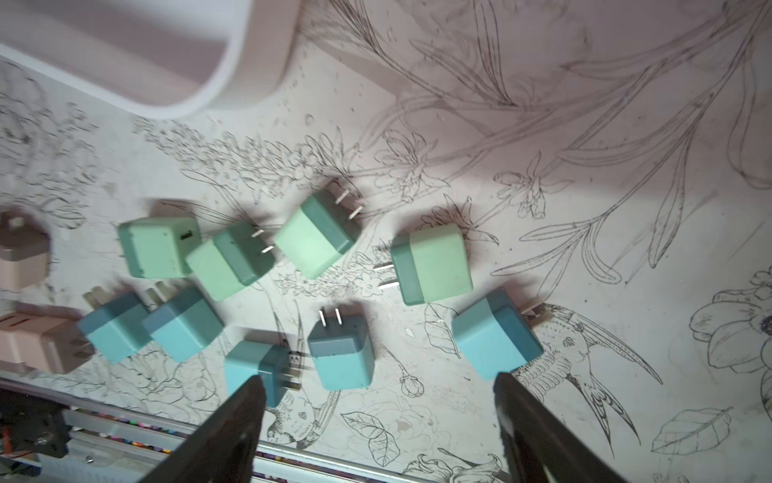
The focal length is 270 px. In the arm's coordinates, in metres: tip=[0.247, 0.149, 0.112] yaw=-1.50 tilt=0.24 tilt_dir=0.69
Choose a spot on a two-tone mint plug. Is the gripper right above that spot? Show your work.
Two-tone mint plug: at (430, 264)
Spot straight below the gripper: (400, 283)
Offset right in the image ≈ 0.018 m
Offset up in the image ≈ 0.014 m
Image right, in the arm's axes = (cos(yaw), sin(yaw)) = (cos(-1.50), sin(-1.50)) = (0.071, -0.997)
Image up, in the arm's axes = (-sin(yaw), cos(yaw)) = (0.997, 0.071)
Move = offset right × image right + offset up × image up = 0.018 × (0.071, -0.997) + 0.014 × (0.997, 0.071) = (0.015, -0.017) m
Target = tip + move = (0.247, 0.149) + (0.015, -0.017) = (0.262, 0.132) m
Length of the move = √(0.015² + (-0.017)²) = 0.023 m
Lined up (within 0.02 m)? 0.023 ≥ 0.02, so no
